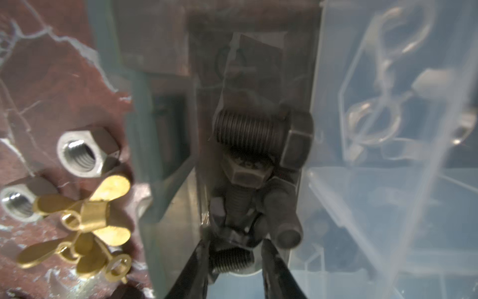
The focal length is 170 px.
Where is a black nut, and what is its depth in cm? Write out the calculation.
Location: (248, 171)
Edges: (221, 165), (270, 175)
Apparent span = sqrt((270 - 221)^2 + (175 - 165)^2) = 50 px
Physical span: about 2.3 cm
Depth = focal length * physical span / apparent span = 170 * 2.3 / 50 = 7.8 cm
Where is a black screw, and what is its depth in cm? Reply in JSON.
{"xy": [234, 259], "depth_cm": 9.8}
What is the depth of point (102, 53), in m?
0.08
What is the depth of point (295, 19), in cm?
7.3
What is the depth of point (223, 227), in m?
0.09
